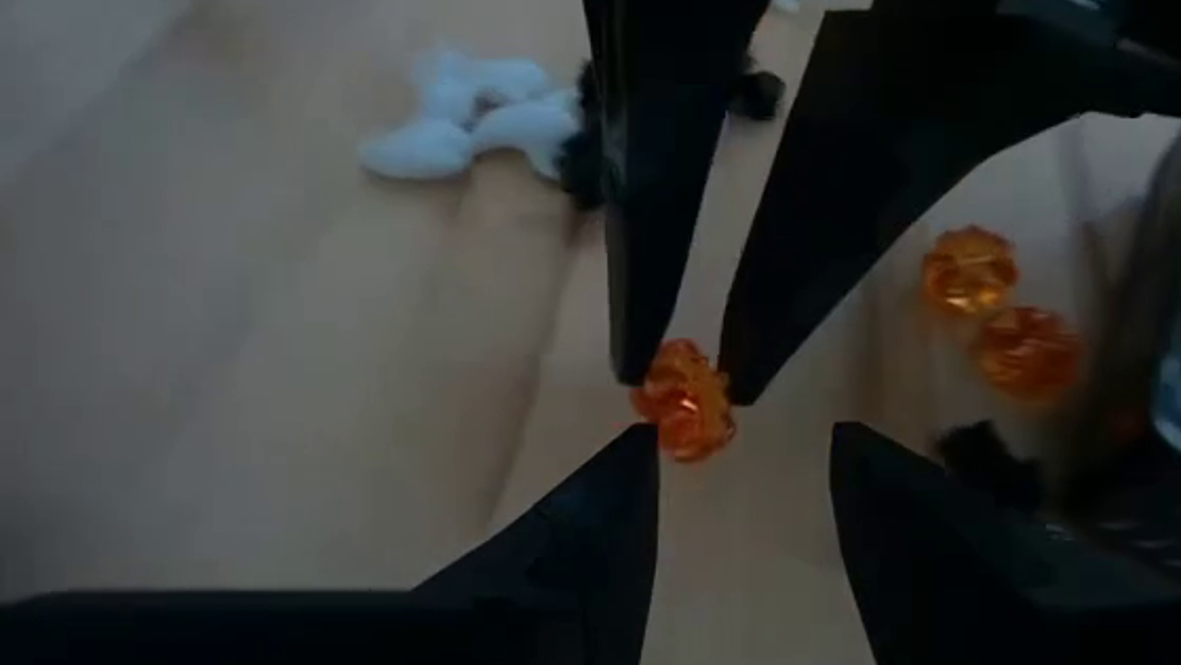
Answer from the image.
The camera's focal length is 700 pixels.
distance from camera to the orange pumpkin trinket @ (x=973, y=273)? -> Approximately 176 mm
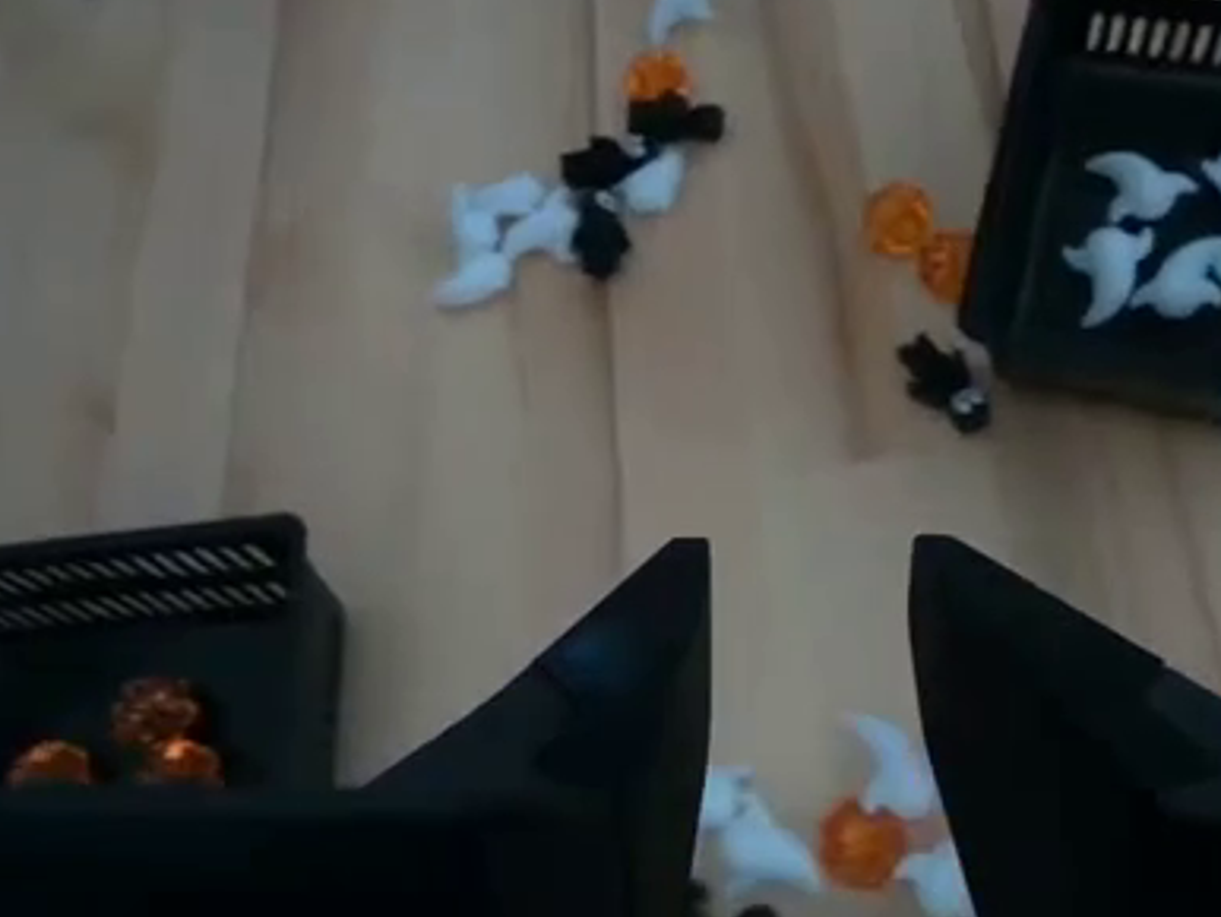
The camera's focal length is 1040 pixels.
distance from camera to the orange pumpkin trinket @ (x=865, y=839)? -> Approximately 268 mm
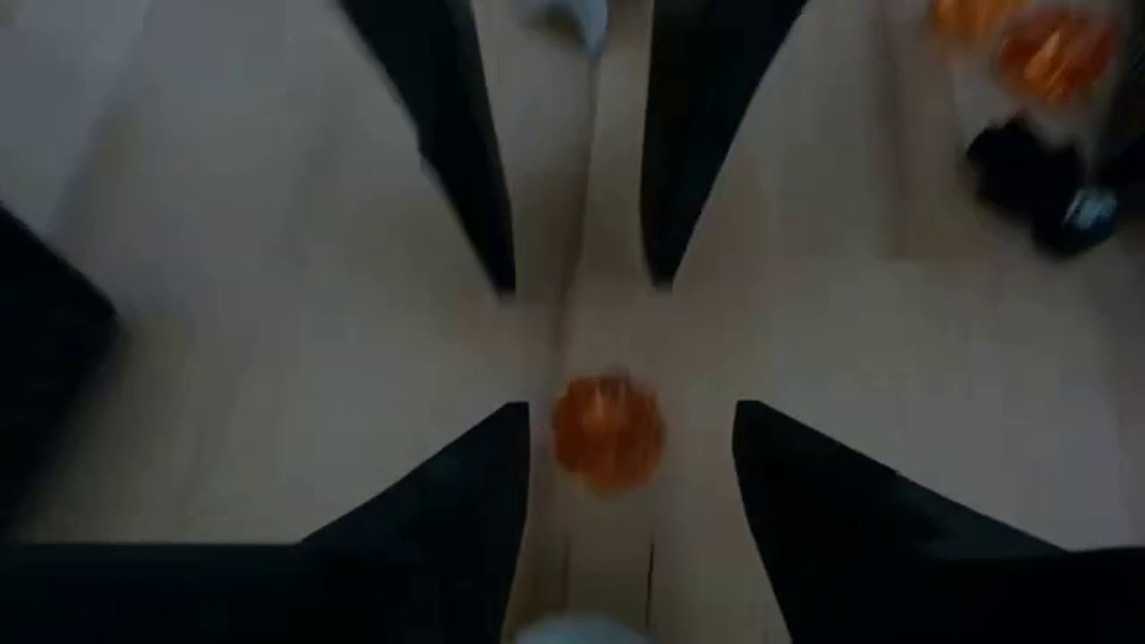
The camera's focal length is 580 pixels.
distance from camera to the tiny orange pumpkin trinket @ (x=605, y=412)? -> Approximately 113 mm
